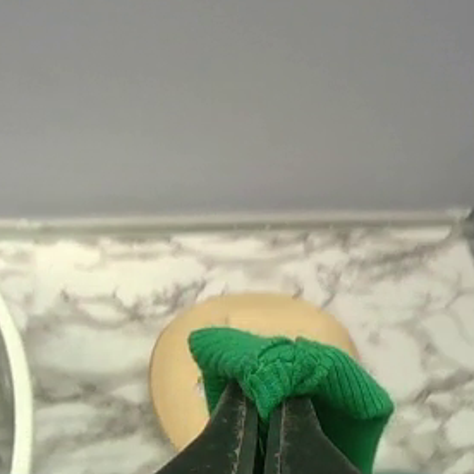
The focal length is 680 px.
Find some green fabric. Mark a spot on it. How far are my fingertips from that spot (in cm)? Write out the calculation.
Where the fingertips would meet: pixel (270, 393), depth ≈ 14.9 cm
Green fabric: pixel (277, 370), depth ≈ 12.4 cm
Ahead = object depth − fingertip depth = 12.4 − 14.9 = -2.5 cm
Right of the fingertips ≈ 0.2 cm
Down from the fingertips ≈ -0.8 cm
Straight-line distance = √(ahead² + right² + down²) = √((-2.5)² + 0.2² + (-0.8)²) = 2.6 cm
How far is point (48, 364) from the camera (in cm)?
64.4
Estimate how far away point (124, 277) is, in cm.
72.4
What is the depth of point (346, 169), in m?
0.777
